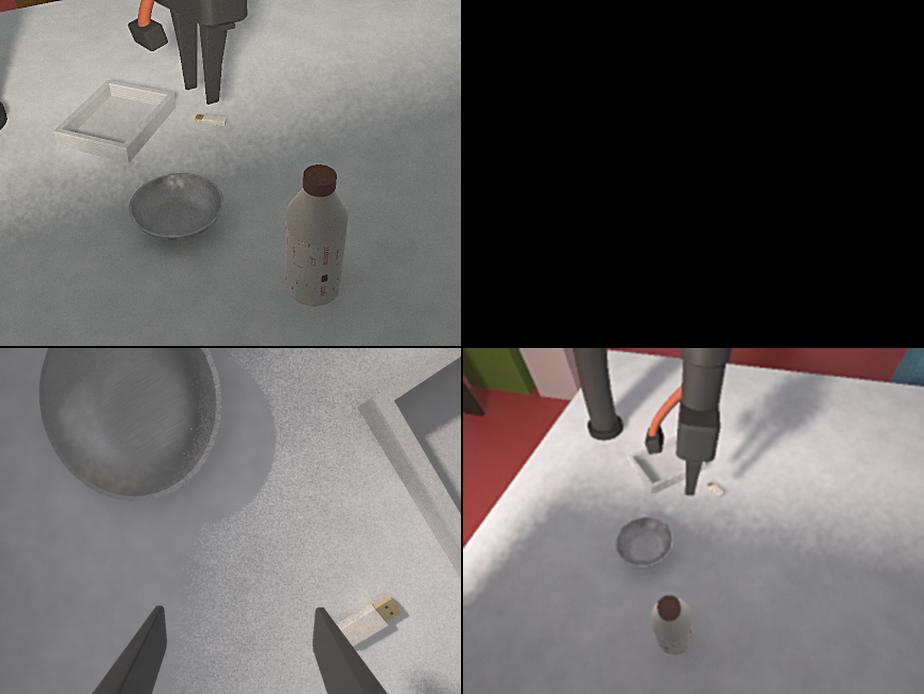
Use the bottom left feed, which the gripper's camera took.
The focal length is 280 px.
The direct distance between the bowl at (131,415) and the surface at (69,415) works out to 0.04 metres.
The distance between the lens and the surface at (109,439) is 0.19 metres.
Measured from the camera, the bowl at (131,415) is 0.18 metres away.
The direct distance between the surface at (7,613) and the plug at (368,621) works out to 0.28 metres.
For the surface at (7,613) versus the plug at (368,621), the deeper object is the surface at (7,613).
